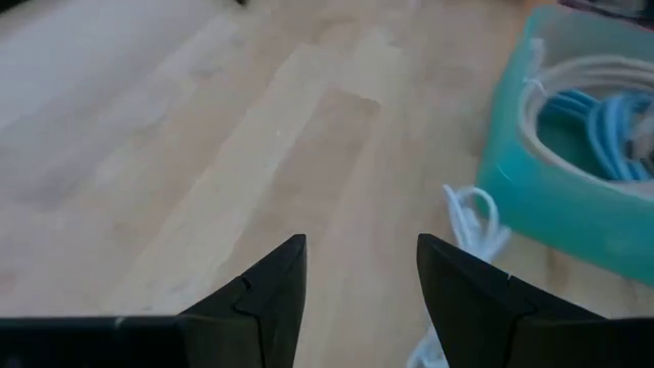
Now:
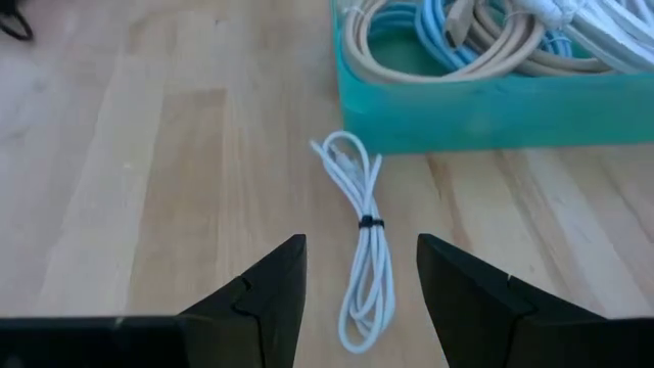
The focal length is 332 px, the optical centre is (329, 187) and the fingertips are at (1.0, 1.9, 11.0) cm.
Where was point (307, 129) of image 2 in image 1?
[441, 173]
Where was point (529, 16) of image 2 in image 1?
out of view
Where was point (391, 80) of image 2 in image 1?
[547, 160]
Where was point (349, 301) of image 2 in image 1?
[423, 352]
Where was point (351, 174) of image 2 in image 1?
[472, 231]
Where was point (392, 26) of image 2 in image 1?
[564, 111]
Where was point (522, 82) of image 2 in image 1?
out of view
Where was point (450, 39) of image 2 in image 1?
[629, 149]
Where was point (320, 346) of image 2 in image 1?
out of view
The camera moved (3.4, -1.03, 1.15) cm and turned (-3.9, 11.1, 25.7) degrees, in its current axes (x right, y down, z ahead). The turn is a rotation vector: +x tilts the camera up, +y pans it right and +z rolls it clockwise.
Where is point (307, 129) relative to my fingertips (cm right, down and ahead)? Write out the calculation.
Match in image 1: (441, 173)
Lens distortion: small
Corrected for the turn = (441, 173) rotated by (3.9, -11.1, -25.7) degrees = (354, 120)
Shift in x = 354 - 307 = 47 px
Pixels from centre = 354 - 329 = 25 px
Depth = (focal length * move right - pixels from centre * move ahead) / shift = (332 * 3.4 - 25 * 1.15) / 47 = (1128.8 - 28.75) / 47 = 1100.05 / 47 = 23.4 cm
Right of the camera = (x - centre x) * depth / focal length = (307 - 329) * 23.4 / 332 = -1.6 cm
Down from the camera = (y - centre y) * depth / focal length = (129 - 187) * 23.4 / 332 = -4.1 cm
Offset = (right, down, depth) - fingertips = (-1.6, -4.1, 23.4) - (1.0, 1.9, 11.0) = (-2.6, -6.0, 12.4) cm
Is that point where the fingertips would close? no
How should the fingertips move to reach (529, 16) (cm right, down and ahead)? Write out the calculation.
Match in image 1: out of view, so can't triangulate
Depth by eye ≈ 20.2 cm
Right of the camera ≈ 12.3 cm
Down from the camera ≈ -10.5 cm
Offset = (right, down, depth) - fingertips = (12.3, -10.5, 20.2) - (1.0, 1.9, 11.0) = (11.3, -12.4, 9.2) cm
Is that point where the fingertips would close? no
